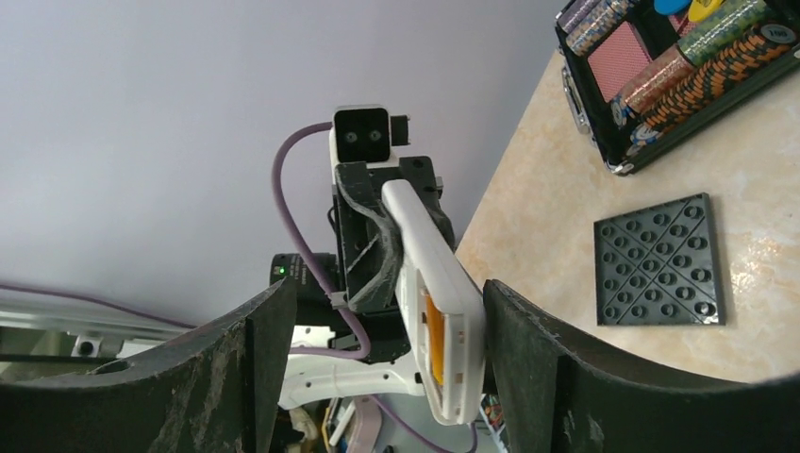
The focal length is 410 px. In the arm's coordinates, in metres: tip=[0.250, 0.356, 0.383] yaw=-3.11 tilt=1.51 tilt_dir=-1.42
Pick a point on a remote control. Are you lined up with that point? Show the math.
Remote control: at (426, 260)
Spot straight below the gripper: (417, 291)
Gap right in the image ≈ 0.010 m
Gap up in the image ≈ 0.008 m
Image right, in the arm's axes = (cos(yaw), sin(yaw)) = (cos(-3.11), sin(-3.11)) = (-1.000, -0.032)
Image up, in the arm's axes = (-sin(yaw), cos(yaw)) = (0.032, -1.000)
Move = gap right × image right + gap up × image up = 0.010 × (-1.000, -0.032) + 0.008 × (0.032, -1.000) = (-0.010, -0.008) m
Goal = tip + move = (0.250, 0.356) + (-0.010, -0.008) = (0.240, 0.348) m
Length of the move = √((-0.010)² + (-0.008)²) = 0.013 m
Lined up (within 0.02 m)? 0.013 < 0.02, so yes
